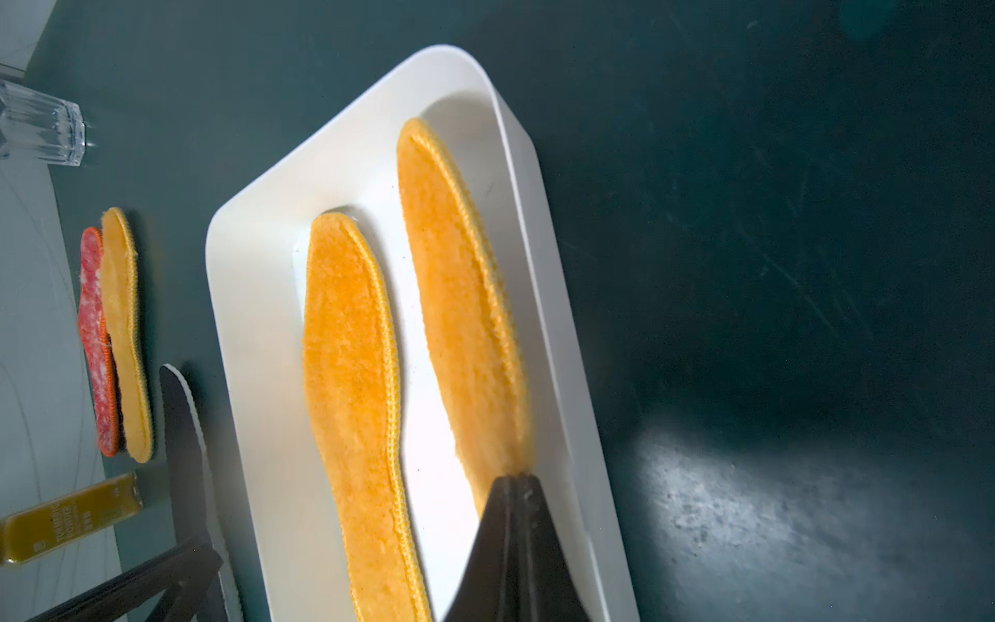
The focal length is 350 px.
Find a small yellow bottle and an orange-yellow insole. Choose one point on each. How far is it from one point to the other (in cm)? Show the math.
Small yellow bottle: at (98, 514), depth ≈ 35.2 cm
Orange-yellow insole: at (119, 266), depth ≈ 33.5 cm
Gap across the image ≈ 23.5 cm
Depth gap = 35.2 - 33.5 = 1.7 cm
Distance = √(gap across the image² + depth gap²) = √(23.5² + 1.7²) = 23.6 cm
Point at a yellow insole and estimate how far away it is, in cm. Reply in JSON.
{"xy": [350, 346], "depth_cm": 18.2}
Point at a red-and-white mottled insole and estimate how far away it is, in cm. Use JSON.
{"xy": [91, 325], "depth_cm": 38.8}
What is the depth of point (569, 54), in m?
0.132
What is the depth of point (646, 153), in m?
0.122
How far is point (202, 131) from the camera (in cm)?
26.6
